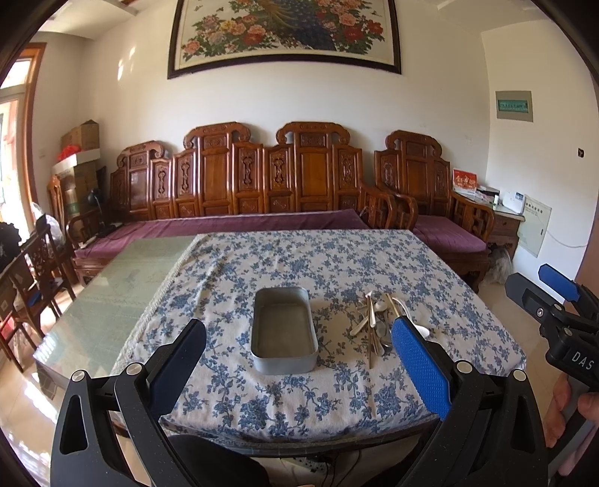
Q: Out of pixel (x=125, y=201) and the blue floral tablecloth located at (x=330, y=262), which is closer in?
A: The blue floral tablecloth located at (x=330, y=262) is the nearer one.
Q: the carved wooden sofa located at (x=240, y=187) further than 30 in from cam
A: Yes
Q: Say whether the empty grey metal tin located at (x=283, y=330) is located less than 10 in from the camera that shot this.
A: No
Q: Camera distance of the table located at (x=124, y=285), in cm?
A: It's roughly 61.3 cm from the lens.
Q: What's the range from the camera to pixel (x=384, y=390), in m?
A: Approximately 0.348 m.
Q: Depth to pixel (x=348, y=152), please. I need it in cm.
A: Around 150.2 cm.
